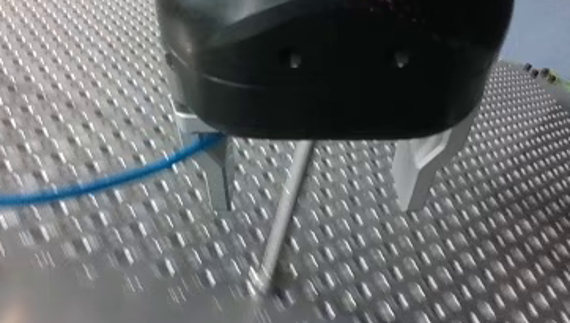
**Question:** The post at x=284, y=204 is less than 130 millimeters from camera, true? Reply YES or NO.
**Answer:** NO

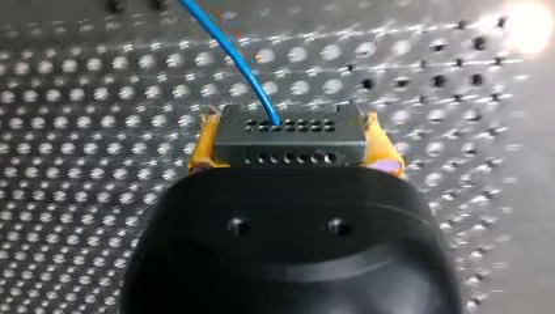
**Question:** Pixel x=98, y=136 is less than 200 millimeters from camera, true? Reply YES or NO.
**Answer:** NO

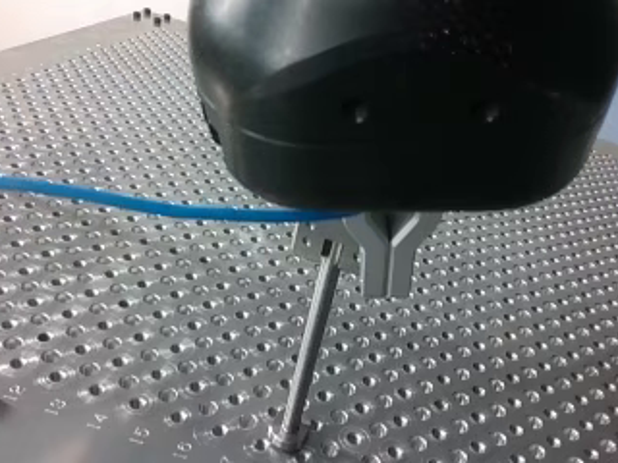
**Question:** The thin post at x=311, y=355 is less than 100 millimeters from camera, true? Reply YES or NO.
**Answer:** NO

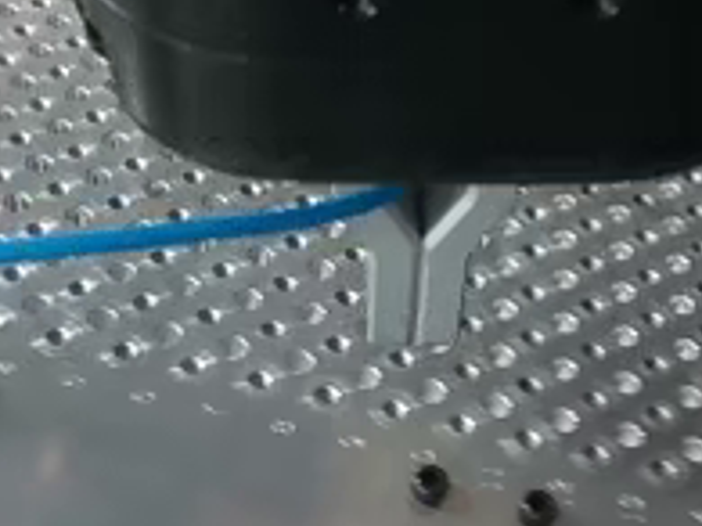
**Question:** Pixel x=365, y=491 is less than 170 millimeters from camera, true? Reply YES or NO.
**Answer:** NO

